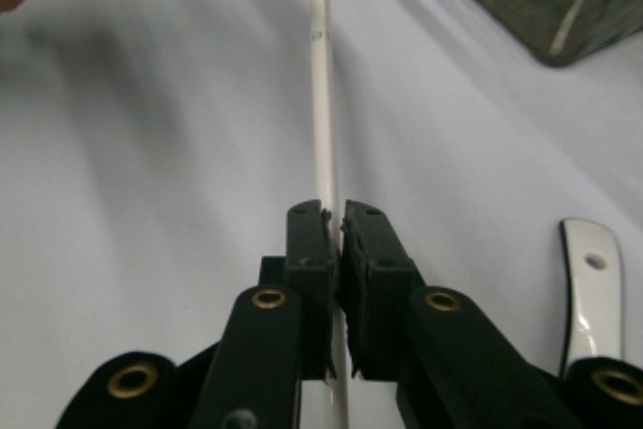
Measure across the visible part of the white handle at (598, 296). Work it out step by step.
True size ≈ 1.5 cm
Edge pixels: (568, 296), (621, 296)
Apparent size = 621 - 568 = 53 px
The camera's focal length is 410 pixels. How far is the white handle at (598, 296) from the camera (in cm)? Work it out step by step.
Depth = focal length · true size / apparent size = 410 · 1.5 / 53 = 11.6 cm
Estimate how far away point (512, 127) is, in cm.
16.6
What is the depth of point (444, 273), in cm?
14.3
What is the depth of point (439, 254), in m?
0.146
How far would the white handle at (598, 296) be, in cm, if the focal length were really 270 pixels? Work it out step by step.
Depth = focal length · true size / apparent size = 270 · 1.5 / 53 = 7.6 cm
